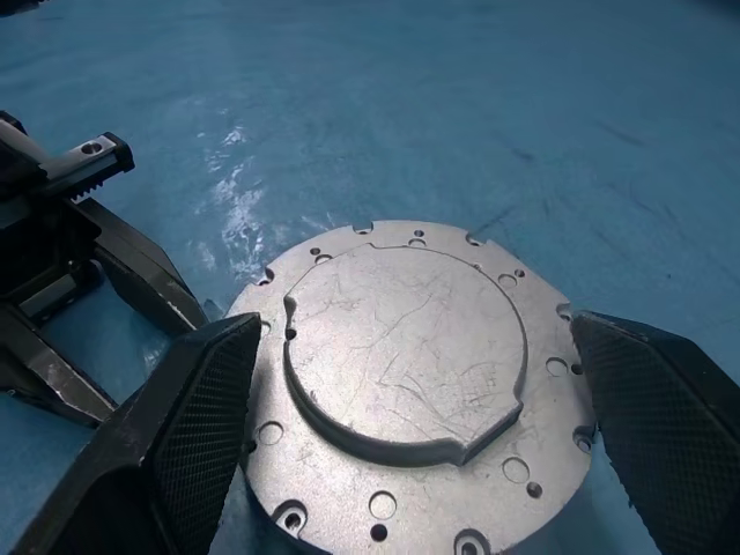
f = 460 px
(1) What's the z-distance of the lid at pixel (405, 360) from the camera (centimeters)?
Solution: 9.8 cm
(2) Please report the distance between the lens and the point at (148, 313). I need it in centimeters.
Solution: 15.4 cm
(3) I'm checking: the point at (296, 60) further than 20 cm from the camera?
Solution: yes
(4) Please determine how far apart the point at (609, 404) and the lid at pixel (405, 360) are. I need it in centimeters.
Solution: 4.1 cm
